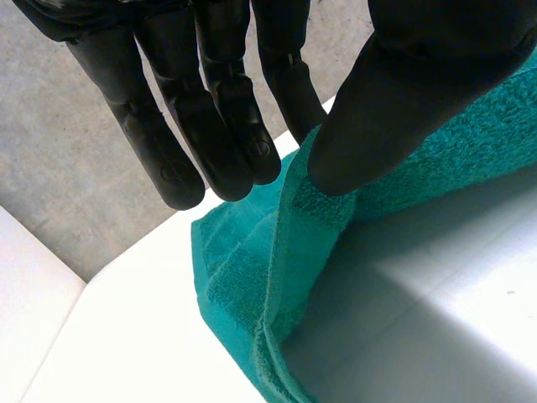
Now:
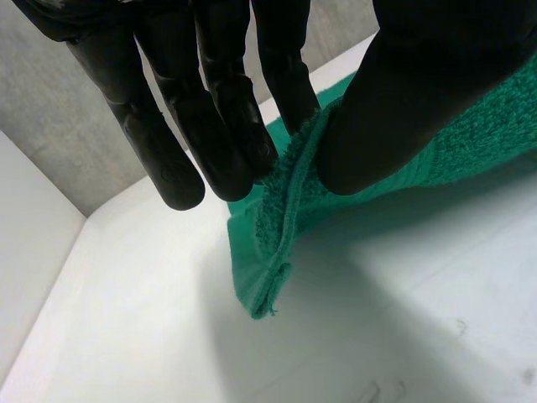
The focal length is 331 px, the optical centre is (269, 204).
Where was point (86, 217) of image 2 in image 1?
[86, 282]
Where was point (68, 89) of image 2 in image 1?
[65, 167]
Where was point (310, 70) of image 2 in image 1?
hidden
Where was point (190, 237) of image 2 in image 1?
[160, 312]
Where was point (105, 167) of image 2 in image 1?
[102, 234]
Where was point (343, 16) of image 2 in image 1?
[316, 74]
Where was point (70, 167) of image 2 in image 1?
[70, 237]
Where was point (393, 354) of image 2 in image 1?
out of view
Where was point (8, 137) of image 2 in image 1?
[14, 215]
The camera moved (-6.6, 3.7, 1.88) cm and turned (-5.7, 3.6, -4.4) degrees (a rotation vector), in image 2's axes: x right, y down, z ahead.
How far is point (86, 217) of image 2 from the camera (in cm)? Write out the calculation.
In image 1: (86, 282)
Lens distortion: small
Corrected for the turn = (86, 282) rotated by (5.7, -3.6, 4.4) degrees = (57, 235)
Shift in x = 57 - 86 = -29 px
Pixels from centre = 57 - 269 = -212 px
Depth = (focal length * move right - pixels from centre * move ahead) / shift = (331 * (-6.6) - (-212) * 1.88) / (-29) = (-2184.6 - (-398.56)) / (-29) = -1786.04 / (-29) = 61.6 cm
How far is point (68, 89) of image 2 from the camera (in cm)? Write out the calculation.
In image 1: (65, 167)
Lens distortion: small
Corrected for the turn = (65, 167) rotated by (5.7, -3.6, 4.4) degrees = (36, 113)
Shift in x = 36 - 68 = -32 px
Pixels from centre = 36 - 269 = -233 px
Depth = (focal length * move right - pixels from centre * move ahead) / shift = (331 * (-6.6) - (-233) * 1.88) / (-32) = (-2184.6 - (-438.04)) / (-32) = -1746.56 / (-32) = 54.6 cm
